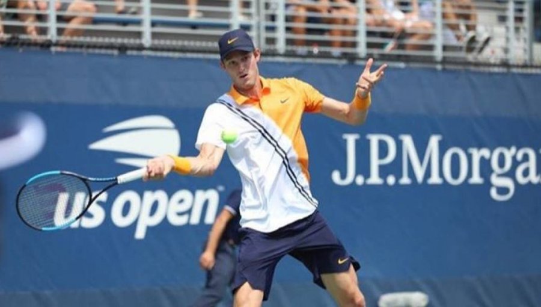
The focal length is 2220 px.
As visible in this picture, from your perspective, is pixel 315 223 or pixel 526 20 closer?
pixel 315 223

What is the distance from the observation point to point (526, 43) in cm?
2361

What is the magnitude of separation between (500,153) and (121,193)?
16.5 ft

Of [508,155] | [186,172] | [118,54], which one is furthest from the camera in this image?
[508,155]

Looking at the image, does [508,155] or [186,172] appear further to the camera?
[508,155]

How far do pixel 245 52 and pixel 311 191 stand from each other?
676 cm

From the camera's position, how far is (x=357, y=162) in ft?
65.9

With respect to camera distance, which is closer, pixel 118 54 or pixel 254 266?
pixel 254 266

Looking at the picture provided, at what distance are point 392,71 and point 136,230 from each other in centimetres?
371

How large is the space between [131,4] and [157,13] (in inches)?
86.9

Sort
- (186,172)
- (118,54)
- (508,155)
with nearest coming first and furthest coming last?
(186,172), (118,54), (508,155)

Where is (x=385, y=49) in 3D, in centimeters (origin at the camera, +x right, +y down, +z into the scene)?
(117, -106, 2259)

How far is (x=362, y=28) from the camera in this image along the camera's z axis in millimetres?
21328

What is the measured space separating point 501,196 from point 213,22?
11.4ft

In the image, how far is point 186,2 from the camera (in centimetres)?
2116

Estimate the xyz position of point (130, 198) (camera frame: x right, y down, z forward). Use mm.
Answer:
(-1140, 365, 18125)

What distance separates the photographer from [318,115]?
64.7ft

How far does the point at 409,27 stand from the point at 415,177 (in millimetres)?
2289

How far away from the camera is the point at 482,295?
69.5 ft

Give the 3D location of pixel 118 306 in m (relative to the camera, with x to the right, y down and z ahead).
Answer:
(-1.22, 1.23, 17.86)

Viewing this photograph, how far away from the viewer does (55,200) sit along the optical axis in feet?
42.7

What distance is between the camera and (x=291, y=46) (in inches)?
864

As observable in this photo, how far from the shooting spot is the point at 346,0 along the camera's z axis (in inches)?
886
